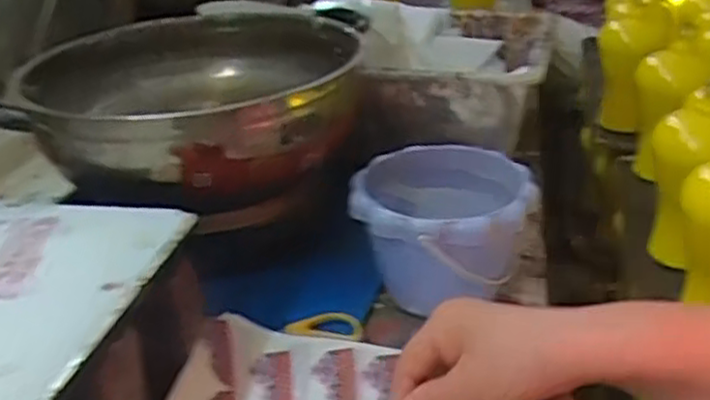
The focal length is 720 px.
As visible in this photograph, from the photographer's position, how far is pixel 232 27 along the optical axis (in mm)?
861

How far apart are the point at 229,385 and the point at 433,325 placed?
0.200 m

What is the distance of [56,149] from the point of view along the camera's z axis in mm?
620

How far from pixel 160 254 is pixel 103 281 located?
43 millimetres

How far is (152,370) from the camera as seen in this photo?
489mm

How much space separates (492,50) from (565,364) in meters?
0.821

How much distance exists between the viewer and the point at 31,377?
0.402 meters

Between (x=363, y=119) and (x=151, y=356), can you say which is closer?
(x=151, y=356)

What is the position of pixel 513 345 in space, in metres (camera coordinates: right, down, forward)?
(0.090, 0.083, 0.415)

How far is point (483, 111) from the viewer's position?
33.95 inches

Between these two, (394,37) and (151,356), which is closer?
(151,356)

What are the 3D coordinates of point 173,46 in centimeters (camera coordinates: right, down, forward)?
(-21.2, -18.0, 84.2)

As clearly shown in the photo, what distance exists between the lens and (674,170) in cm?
76.0

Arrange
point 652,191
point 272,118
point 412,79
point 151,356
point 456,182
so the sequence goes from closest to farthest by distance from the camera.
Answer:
point 151,356
point 272,118
point 456,182
point 412,79
point 652,191

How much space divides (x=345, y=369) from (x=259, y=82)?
327mm

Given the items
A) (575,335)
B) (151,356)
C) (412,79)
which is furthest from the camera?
(412,79)

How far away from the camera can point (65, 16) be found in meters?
1.489

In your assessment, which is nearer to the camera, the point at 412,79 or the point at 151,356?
the point at 151,356

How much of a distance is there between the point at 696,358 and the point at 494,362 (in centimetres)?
10.6

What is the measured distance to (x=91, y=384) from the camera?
440mm

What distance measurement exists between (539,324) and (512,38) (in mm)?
845

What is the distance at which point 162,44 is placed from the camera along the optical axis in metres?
0.846

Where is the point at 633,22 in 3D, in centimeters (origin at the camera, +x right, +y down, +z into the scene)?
(46.3, -29.5, 120.7)
